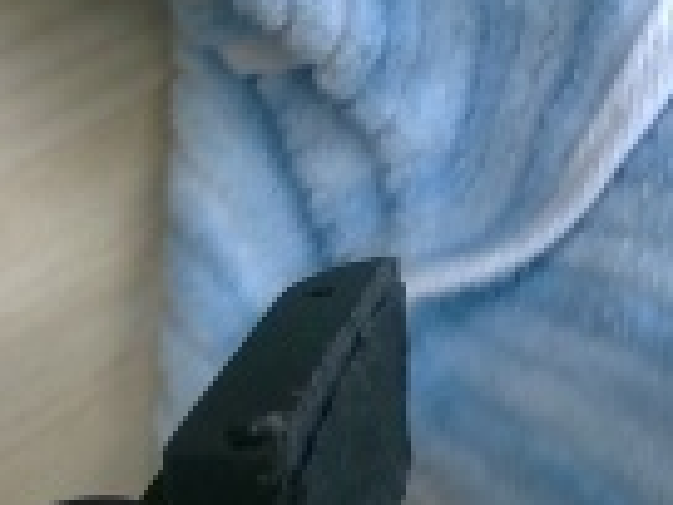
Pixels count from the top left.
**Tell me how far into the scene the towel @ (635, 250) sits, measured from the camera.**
117 millimetres

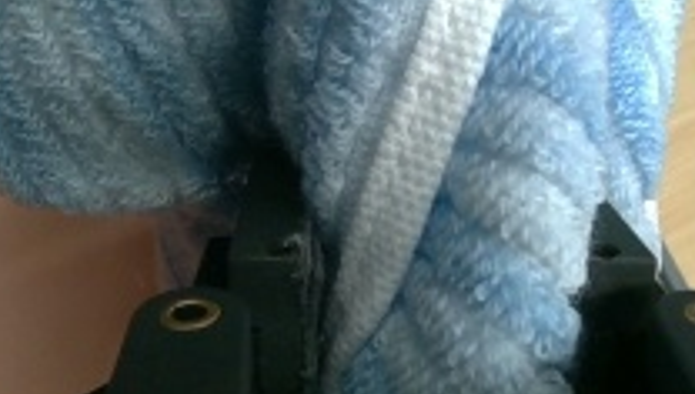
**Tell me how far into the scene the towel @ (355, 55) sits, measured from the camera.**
76 millimetres

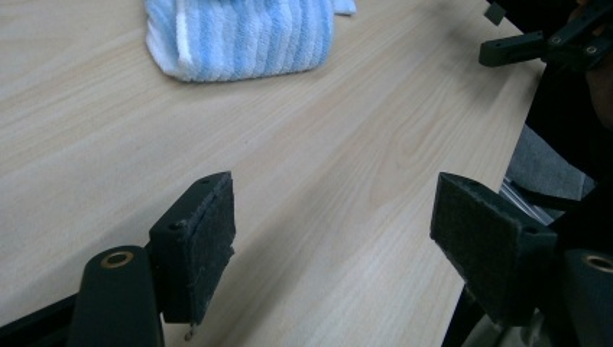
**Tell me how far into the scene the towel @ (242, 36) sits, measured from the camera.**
165 millimetres

